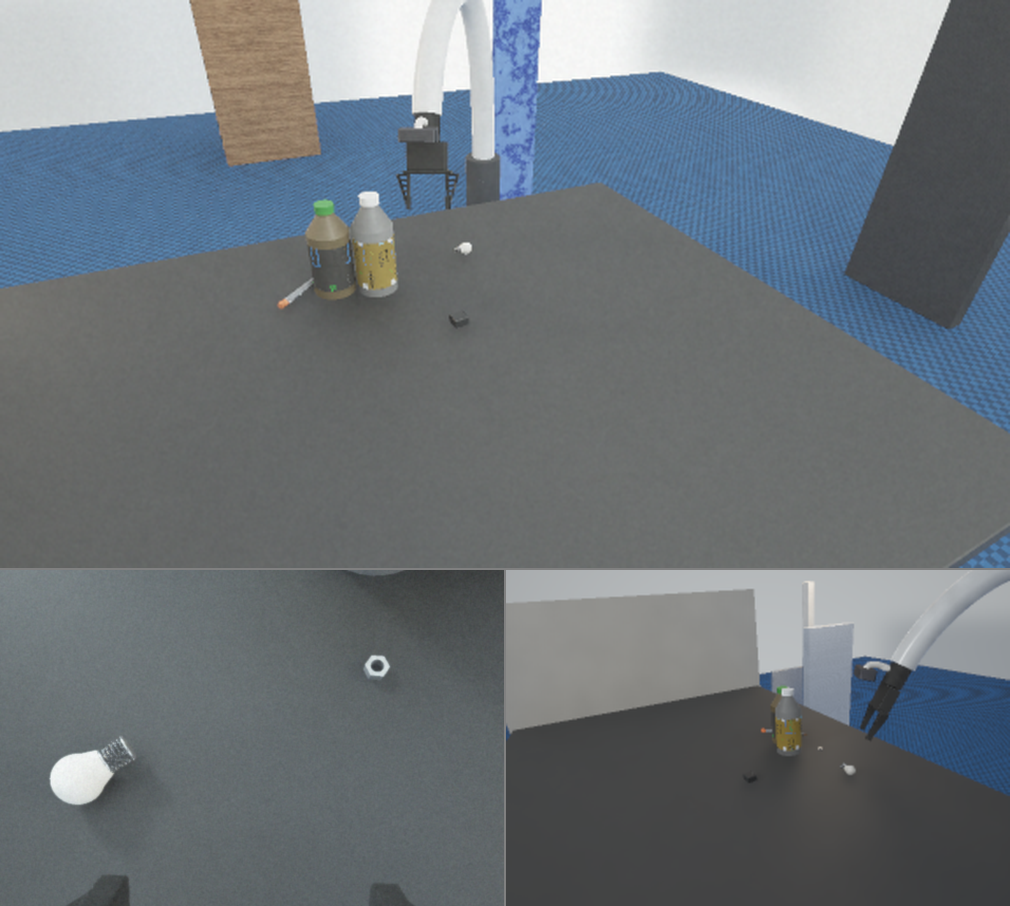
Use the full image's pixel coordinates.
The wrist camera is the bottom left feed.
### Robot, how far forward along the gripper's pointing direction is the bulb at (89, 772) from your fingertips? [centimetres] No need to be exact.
Around 7 centimetres

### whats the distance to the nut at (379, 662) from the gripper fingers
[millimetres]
Around 131 millimetres

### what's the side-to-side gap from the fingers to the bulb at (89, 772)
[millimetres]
67 millimetres left

